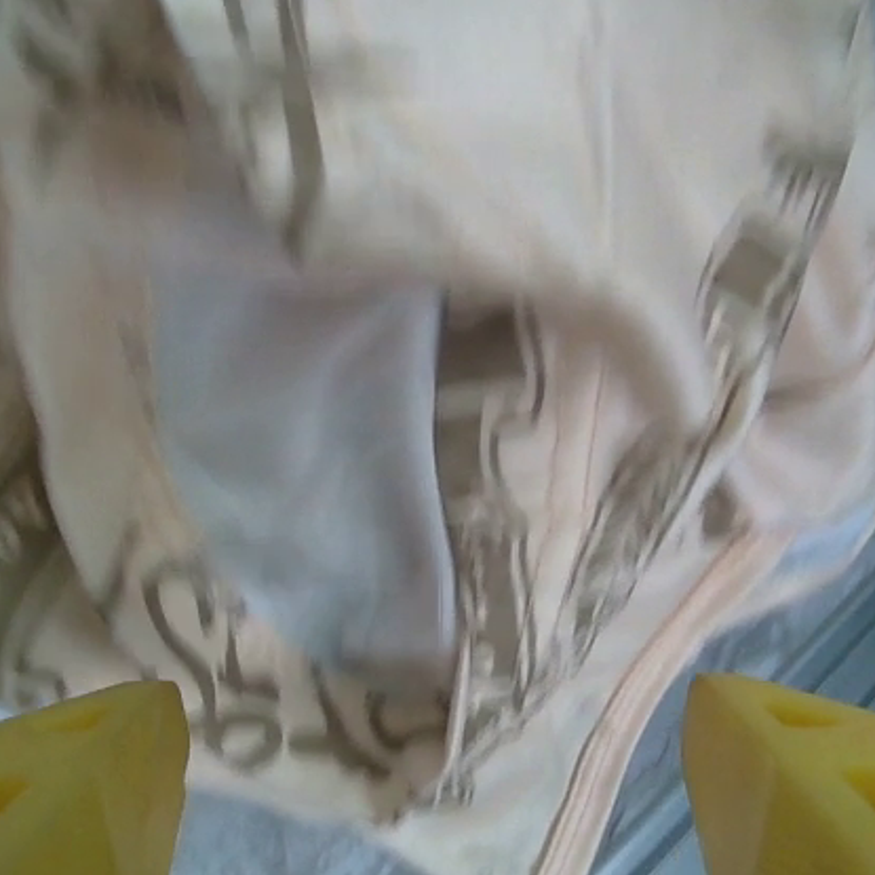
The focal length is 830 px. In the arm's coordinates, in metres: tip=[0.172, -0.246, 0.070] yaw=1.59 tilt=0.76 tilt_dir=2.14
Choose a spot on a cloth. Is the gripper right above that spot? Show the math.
Cloth: pixel (715, 332)
Spot straight below the gripper: (250, 621)
Error right in the picture ≈ 0.052 m
Error up in the picture ≈ 0.044 m
Picture right, in the arm's axes = (cos(yaw), sin(yaw)) = (cos(1.59), sin(1.59)) = (-0.019, 1.000)
Picture up, in the arm's axes = (-sin(yaw), cos(yaw)) = (-1.000, -0.019)
Move = error right × picture right + error up × picture up = 0.052 × (-0.019, 1.000) + 0.044 × (-1.000, -0.019) = (-0.045, 0.051) m
New position = tip + move = (0.172, -0.246) + (-0.045, 0.051) = (0.127, -0.195) m
Length of the move = √((-0.045)² + 0.051²) = 0.068 m
Lined up (within 0.02 m)? 0.068 ≥ 0.02, so no
